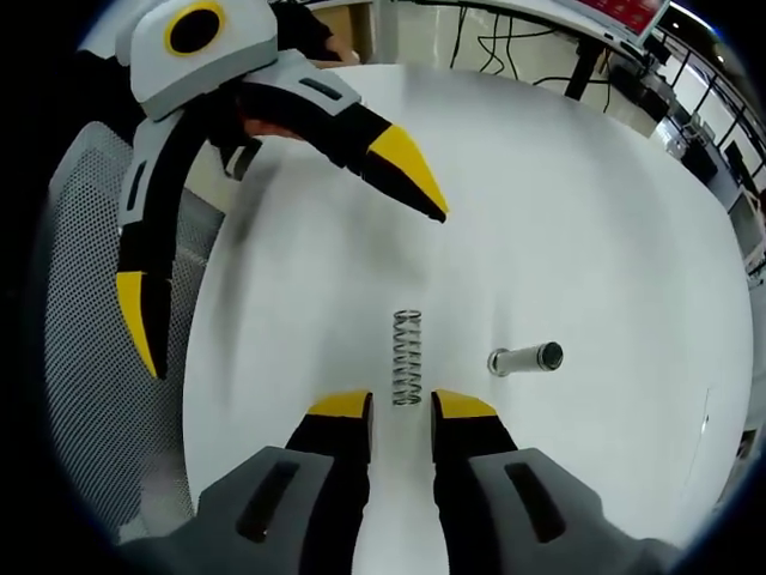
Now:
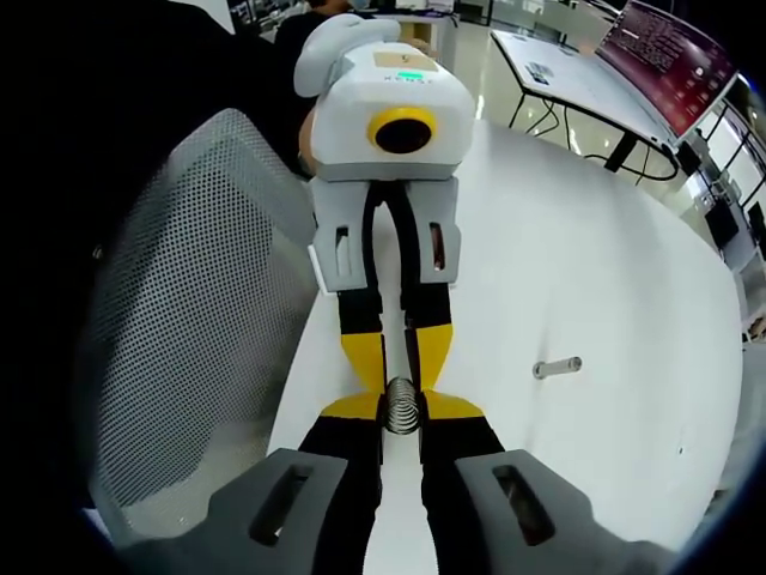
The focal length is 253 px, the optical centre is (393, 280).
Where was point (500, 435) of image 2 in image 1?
hidden
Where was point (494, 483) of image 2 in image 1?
on the gripper
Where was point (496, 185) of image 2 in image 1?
[411, 119]
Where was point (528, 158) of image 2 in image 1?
[458, 89]
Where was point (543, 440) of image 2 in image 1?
hidden
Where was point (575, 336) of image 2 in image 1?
[555, 299]
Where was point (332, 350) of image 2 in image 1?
[208, 359]
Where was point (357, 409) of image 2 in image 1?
on the gripper
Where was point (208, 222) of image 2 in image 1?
[83, 236]
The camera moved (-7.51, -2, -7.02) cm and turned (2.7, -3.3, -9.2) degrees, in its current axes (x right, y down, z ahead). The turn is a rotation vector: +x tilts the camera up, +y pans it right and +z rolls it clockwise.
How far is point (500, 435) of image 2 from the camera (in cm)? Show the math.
In image 1: hidden, so can't triangulate
Estimated depth ≈ 17.6 cm
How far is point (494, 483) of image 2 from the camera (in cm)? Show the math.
In image 1: it moves with the camera, so can't triangulate
Estimated depth ≈ 4.2 cm
